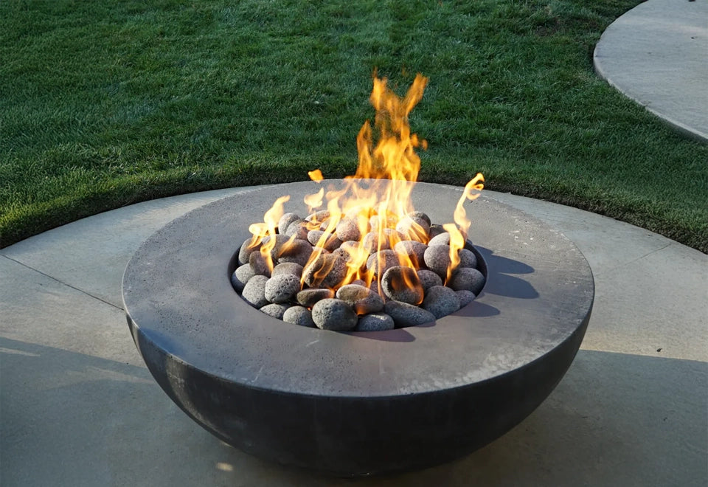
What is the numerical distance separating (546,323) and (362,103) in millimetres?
4714

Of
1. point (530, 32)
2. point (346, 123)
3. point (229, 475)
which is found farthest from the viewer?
point (530, 32)

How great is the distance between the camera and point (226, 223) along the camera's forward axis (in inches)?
136

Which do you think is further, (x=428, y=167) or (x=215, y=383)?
(x=428, y=167)

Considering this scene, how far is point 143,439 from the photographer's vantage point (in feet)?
10.1

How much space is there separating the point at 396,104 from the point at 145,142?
2.36 meters

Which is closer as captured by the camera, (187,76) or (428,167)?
(428,167)

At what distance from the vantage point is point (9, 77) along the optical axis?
768cm

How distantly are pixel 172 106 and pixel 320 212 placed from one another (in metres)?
4.12

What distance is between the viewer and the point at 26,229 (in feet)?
15.7

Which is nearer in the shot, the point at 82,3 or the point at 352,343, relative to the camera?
the point at 352,343

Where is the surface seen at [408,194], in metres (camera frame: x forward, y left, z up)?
(3.73, -0.28, 0.25)

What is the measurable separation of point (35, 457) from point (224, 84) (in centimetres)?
507

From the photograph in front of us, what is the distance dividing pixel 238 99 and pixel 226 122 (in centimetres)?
53

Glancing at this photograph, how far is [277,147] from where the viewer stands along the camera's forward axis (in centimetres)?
621

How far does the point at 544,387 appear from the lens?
2.55 m

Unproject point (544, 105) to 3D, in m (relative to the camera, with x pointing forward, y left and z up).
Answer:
(6.87, -1.76, 1.27)

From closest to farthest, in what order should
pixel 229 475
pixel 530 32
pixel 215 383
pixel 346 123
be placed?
pixel 215 383 < pixel 229 475 < pixel 346 123 < pixel 530 32

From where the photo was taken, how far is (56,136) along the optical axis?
6449 millimetres

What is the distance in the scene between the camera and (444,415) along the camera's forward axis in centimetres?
231

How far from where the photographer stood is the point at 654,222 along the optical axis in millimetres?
4824

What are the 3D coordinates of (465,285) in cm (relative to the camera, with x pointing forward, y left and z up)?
(294, -44, -17)

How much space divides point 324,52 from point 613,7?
3.89 metres
